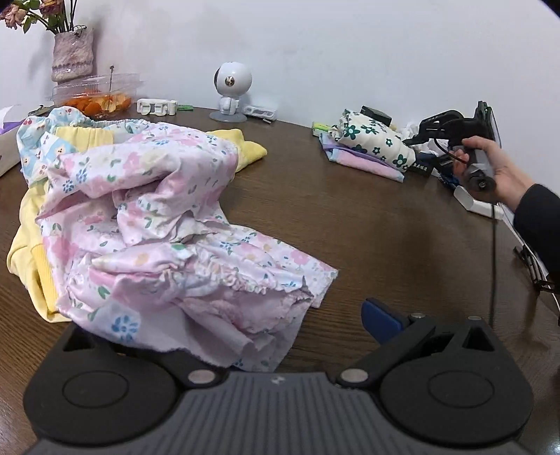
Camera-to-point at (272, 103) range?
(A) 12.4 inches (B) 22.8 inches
(B) 22.8 inches
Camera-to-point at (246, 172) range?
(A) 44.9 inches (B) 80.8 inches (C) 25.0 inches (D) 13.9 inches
(D) 13.9 inches
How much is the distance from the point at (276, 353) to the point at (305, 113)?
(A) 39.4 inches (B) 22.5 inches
(B) 22.5 inches
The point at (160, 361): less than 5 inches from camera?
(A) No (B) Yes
(B) Yes
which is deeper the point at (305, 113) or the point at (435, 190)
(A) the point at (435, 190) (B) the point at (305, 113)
(B) the point at (305, 113)
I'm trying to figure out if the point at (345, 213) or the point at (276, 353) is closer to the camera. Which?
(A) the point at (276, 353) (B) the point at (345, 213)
(A) the point at (276, 353)
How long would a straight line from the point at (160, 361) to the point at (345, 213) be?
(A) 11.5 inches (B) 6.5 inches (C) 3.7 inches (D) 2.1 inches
(A) 11.5 inches
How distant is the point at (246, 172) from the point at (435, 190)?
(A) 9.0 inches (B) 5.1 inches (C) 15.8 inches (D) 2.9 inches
(C) 15.8 inches
